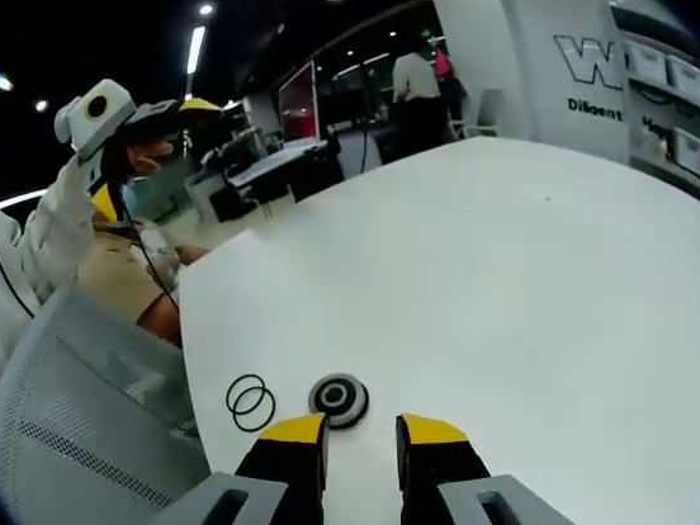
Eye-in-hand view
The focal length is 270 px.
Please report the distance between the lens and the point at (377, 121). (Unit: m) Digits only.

2.395

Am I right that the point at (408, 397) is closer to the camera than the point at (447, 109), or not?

Yes

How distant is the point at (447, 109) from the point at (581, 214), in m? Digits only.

2.143

